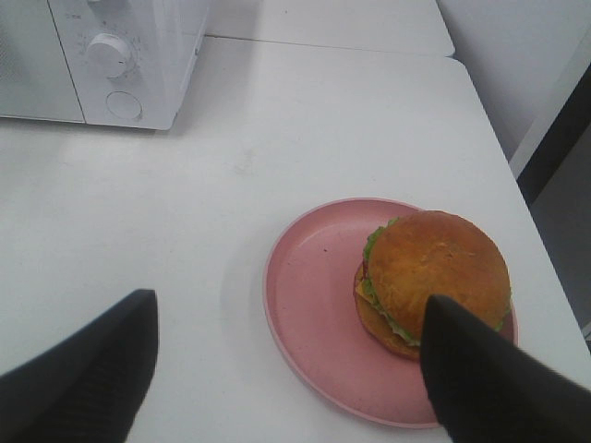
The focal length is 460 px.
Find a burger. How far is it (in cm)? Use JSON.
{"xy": [434, 275], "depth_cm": 30.8}
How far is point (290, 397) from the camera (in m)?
0.339
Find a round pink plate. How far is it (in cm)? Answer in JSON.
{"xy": [314, 278], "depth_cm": 40.4}
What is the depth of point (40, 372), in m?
0.075
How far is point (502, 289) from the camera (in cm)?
31.0
